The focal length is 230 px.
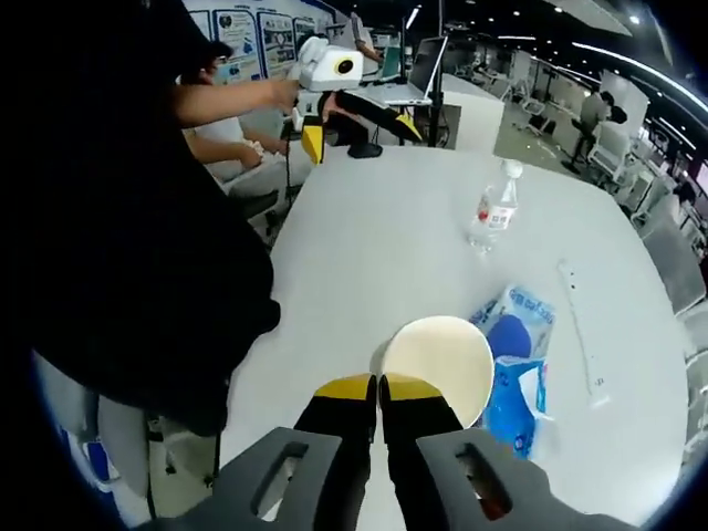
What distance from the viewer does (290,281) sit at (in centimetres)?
37.9

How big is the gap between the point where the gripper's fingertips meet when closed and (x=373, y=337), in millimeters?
198

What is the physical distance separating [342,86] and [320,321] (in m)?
0.349

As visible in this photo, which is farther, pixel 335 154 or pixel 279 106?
pixel 335 154

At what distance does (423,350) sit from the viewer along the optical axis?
4.91 inches

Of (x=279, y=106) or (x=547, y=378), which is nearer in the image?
(x=547, y=378)

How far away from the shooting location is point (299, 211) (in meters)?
0.488

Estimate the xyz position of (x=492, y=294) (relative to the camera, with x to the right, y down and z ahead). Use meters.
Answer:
(0.198, 0.045, 0.355)

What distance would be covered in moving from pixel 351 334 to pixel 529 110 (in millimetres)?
5014

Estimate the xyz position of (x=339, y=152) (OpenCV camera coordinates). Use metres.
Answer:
(-0.110, -0.362, 0.661)

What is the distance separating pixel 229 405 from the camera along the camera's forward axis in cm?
24.9

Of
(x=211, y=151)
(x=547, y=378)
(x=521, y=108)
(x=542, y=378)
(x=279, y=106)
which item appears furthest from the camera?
(x=521, y=108)

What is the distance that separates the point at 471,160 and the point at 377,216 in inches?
16.04

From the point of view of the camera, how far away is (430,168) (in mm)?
589

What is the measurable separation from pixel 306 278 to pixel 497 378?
32.3cm

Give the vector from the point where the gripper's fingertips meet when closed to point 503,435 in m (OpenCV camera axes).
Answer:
(0.140, 0.140, 0.062)

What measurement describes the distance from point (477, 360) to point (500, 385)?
0.500ft

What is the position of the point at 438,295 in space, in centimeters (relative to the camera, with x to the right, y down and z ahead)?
(10.2, 4.4, 35.9)

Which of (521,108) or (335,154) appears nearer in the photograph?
(335,154)

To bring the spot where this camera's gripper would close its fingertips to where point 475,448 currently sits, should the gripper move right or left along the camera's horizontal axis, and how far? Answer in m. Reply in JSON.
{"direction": "right", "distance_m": 0.019}

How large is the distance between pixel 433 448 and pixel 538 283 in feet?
1.398

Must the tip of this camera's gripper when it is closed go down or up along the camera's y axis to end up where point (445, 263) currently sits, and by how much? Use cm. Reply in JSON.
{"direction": "up", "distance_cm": 6.3}

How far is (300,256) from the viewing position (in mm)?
412

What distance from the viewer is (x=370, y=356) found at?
30.5cm

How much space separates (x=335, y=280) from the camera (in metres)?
0.380

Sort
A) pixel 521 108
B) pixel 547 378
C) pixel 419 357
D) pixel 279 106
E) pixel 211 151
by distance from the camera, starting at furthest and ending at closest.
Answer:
pixel 521 108
pixel 211 151
pixel 279 106
pixel 547 378
pixel 419 357

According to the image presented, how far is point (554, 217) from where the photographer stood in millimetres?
480
